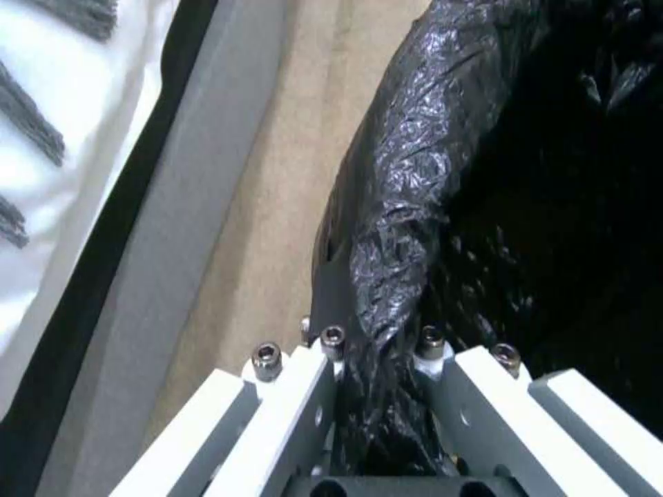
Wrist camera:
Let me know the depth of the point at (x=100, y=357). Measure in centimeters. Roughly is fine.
41cm
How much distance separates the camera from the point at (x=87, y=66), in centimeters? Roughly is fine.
27cm
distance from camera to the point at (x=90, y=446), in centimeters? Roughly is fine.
41cm
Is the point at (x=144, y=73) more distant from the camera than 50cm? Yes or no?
no
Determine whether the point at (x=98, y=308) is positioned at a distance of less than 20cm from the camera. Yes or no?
no
